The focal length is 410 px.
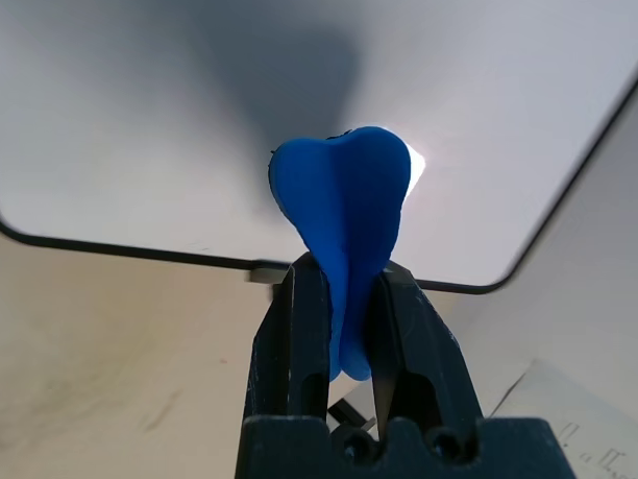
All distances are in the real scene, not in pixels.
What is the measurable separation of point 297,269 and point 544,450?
0.202 feet

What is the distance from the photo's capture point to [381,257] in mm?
104

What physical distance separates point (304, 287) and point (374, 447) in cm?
4.1

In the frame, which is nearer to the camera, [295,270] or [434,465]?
[434,465]

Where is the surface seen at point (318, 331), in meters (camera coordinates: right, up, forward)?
(0.000, -0.019, 0.085)

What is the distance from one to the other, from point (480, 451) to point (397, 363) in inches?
0.91

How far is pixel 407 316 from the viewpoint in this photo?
0.298 ft

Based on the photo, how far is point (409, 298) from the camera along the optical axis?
0.096m

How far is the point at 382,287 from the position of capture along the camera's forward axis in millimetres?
101

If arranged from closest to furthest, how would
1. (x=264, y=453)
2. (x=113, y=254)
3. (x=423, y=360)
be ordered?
(x=264, y=453) → (x=423, y=360) → (x=113, y=254)

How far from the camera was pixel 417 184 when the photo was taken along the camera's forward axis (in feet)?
0.506

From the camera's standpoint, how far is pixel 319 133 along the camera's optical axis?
5.50 inches

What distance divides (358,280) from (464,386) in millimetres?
38

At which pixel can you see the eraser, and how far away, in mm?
[342, 234], 105 mm

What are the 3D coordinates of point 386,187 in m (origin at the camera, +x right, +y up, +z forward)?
(0.016, 0.013, 0.100)

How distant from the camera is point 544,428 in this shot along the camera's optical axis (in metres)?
0.065

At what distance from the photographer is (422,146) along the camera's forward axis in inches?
5.70

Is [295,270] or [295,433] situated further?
[295,270]
